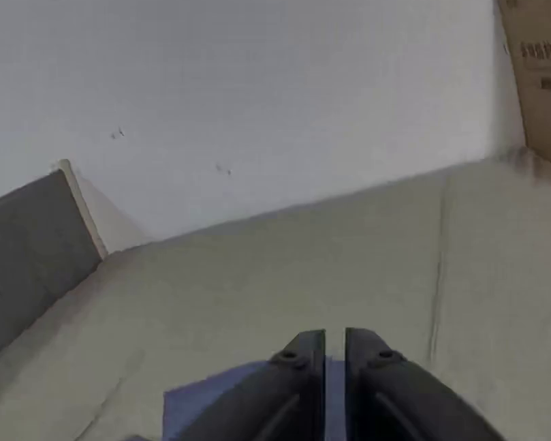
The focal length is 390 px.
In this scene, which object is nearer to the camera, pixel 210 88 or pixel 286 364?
pixel 286 364

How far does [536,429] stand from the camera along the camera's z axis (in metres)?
0.29

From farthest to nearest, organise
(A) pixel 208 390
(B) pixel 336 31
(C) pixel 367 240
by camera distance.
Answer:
1. (B) pixel 336 31
2. (C) pixel 367 240
3. (A) pixel 208 390

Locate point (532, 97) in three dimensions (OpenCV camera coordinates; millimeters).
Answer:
(672, -312, 824)

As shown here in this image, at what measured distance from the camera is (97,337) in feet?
2.61

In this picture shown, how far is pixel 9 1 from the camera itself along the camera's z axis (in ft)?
3.69

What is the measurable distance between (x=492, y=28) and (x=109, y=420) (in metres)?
1.25

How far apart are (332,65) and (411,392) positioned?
1.05 metres

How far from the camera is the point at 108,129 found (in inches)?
48.66

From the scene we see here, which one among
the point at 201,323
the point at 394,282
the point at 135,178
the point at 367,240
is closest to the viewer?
the point at 394,282

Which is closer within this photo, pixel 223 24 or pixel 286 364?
pixel 286 364

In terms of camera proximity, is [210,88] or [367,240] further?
[210,88]

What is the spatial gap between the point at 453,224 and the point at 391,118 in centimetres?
43.3

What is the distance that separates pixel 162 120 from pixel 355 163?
62.4 cm

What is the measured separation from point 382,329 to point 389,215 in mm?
406

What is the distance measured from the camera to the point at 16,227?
3.371 ft

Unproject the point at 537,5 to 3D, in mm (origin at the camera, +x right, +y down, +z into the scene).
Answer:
(570, -467, 624)

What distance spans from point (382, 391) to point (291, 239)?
2.857 ft

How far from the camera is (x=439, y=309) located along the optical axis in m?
0.52

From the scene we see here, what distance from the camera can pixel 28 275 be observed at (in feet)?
3.40

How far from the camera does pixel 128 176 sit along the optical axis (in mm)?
1289

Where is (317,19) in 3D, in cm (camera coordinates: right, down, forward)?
(10.4, -55.5, 97.0)

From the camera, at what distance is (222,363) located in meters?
0.59
